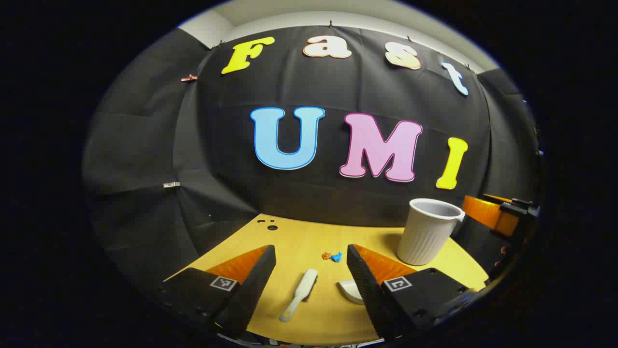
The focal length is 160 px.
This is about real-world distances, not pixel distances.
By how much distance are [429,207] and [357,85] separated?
0.658 m

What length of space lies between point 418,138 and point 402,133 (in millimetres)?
85

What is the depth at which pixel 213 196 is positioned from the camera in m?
0.761

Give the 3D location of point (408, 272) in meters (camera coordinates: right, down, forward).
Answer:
(0.078, 0.086, 0.077)

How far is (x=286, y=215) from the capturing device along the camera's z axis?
78.7cm

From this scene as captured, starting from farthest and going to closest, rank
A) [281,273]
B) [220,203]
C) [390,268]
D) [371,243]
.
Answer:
[220,203]
[371,243]
[281,273]
[390,268]

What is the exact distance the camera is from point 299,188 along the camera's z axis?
72.7 cm

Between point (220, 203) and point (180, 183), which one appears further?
point (220, 203)

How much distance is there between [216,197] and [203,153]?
0.313m

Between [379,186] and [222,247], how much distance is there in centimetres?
73.9

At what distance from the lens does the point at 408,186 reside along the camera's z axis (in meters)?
0.602

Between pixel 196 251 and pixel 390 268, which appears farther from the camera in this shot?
pixel 196 251

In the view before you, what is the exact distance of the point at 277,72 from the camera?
23.27 inches

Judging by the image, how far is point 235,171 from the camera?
0.770 m

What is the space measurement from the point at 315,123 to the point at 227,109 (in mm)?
494

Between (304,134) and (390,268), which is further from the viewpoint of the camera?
(304,134)

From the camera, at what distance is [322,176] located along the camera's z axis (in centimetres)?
68.9

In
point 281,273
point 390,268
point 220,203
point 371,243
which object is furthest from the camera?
point 220,203

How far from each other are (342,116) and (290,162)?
1.061ft

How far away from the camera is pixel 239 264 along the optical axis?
3.95 inches

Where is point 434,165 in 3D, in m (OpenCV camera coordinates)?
(0.581, -0.047, 0.542)

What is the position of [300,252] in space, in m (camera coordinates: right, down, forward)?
(-0.033, 0.344, 0.525)

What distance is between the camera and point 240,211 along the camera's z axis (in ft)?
2.671
